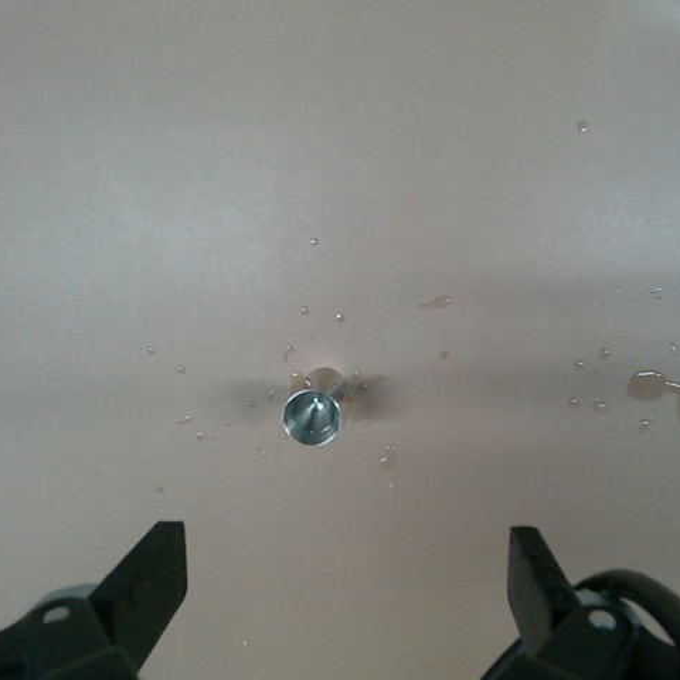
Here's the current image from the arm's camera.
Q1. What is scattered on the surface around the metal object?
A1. Small drops and splashes of liquid are scattered on the surface around it.

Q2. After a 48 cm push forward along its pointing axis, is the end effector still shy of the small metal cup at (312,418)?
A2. No.

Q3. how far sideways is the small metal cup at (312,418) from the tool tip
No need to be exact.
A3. 5 cm to the left.

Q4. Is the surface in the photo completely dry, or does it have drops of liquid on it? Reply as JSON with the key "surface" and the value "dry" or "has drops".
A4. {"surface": "has drops"}

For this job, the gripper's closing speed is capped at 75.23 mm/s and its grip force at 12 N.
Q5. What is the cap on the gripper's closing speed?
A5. 75.23 mm/s

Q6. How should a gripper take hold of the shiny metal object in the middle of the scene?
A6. Close the jaws gently around its sides and keep it upright, in case it holds liquid.

